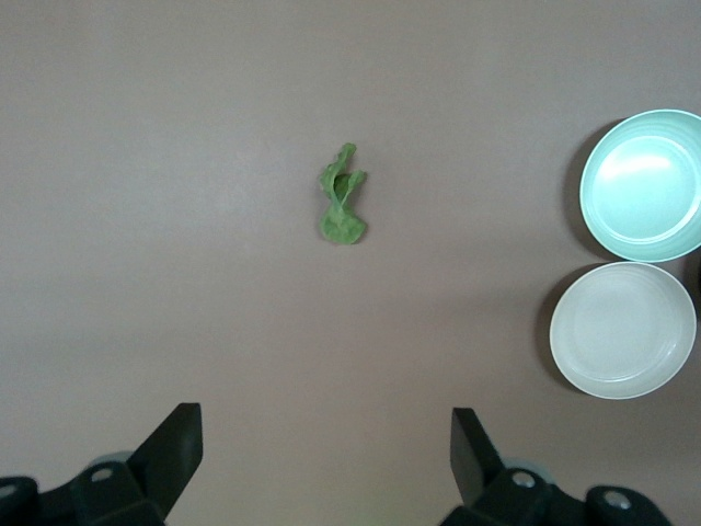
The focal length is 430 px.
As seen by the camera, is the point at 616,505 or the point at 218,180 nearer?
the point at 616,505

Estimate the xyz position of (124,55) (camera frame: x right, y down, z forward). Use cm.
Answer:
(-31.6, -29.2, 57.8)

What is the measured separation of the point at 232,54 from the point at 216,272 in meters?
0.302

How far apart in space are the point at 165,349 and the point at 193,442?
0.550 m

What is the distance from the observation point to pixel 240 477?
66.6cm

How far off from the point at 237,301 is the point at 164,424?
50.6 cm

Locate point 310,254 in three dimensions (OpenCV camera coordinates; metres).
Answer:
(-0.062, -0.019, 0.610)

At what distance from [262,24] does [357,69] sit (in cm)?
14.1

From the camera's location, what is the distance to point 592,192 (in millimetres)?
570

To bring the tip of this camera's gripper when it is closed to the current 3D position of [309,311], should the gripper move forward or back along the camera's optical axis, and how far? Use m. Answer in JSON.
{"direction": "forward", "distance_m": 0.458}

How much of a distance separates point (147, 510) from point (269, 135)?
0.558 metres

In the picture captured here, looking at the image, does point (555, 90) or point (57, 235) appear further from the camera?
point (57, 235)

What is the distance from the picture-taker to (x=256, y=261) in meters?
0.615

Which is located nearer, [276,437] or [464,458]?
[464,458]

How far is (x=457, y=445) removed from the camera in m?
0.141

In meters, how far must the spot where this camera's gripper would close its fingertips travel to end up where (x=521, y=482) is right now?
0.081

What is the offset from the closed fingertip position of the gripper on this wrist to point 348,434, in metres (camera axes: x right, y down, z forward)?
(0.003, 0.193, 0.484)

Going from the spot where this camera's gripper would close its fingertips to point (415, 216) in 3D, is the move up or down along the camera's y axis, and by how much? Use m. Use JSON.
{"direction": "up", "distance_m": 0.134}

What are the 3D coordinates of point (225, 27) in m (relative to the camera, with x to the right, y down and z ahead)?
(-0.174, -0.323, 0.568)

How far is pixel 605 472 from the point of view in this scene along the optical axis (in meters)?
0.641

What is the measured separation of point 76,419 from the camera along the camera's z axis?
662mm

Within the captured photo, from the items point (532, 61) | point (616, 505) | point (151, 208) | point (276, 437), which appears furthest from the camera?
point (276, 437)

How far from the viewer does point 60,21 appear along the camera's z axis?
575mm

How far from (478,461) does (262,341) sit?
0.546 metres

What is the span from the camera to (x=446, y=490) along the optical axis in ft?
2.153

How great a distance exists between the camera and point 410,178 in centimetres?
58.9

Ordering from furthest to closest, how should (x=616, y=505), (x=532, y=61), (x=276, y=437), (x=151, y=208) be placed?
1. (x=276, y=437)
2. (x=151, y=208)
3. (x=532, y=61)
4. (x=616, y=505)
